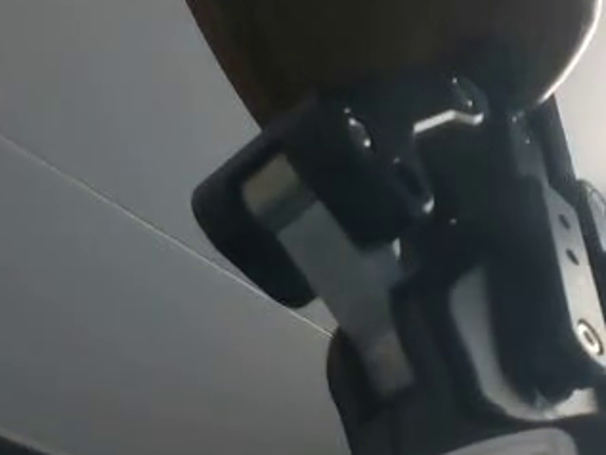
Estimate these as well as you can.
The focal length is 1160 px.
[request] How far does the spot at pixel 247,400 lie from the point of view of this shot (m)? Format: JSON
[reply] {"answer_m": 1.75}
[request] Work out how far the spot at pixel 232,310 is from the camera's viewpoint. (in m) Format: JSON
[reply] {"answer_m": 1.63}
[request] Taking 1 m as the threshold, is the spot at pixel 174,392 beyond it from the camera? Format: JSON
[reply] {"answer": true}
